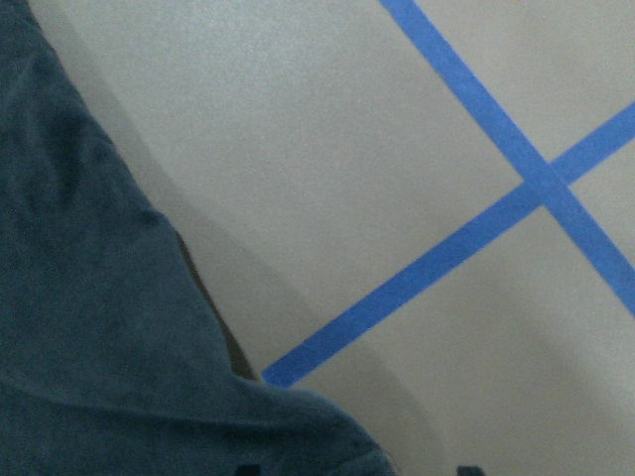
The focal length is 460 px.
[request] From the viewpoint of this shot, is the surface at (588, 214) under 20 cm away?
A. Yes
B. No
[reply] A
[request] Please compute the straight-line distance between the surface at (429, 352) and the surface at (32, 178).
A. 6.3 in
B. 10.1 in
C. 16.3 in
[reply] A
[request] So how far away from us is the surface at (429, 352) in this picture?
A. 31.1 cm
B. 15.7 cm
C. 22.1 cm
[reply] B
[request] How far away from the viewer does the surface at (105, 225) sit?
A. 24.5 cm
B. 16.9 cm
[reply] B
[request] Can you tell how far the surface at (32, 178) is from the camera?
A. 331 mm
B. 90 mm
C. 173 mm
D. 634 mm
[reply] C
